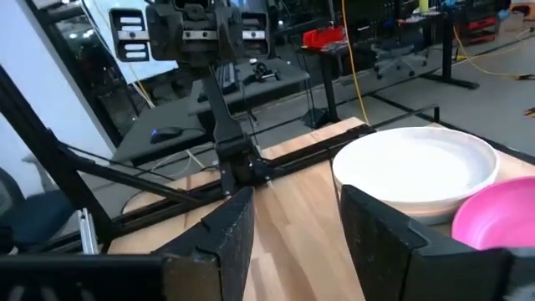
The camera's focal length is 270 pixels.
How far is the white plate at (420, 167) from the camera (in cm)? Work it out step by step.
True size ~ 17.3 cm
Opposite edges: (357, 138), (477, 191)
Apparent size = sqrt((477 - 357)**2 + (191 - 138)**2) = 131 px
Depth = focal length * true size / apparent size = 270 * 17.3 / 131 = 35.7 cm
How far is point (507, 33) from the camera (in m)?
3.754
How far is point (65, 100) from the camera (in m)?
2.984
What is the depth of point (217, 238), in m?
0.064
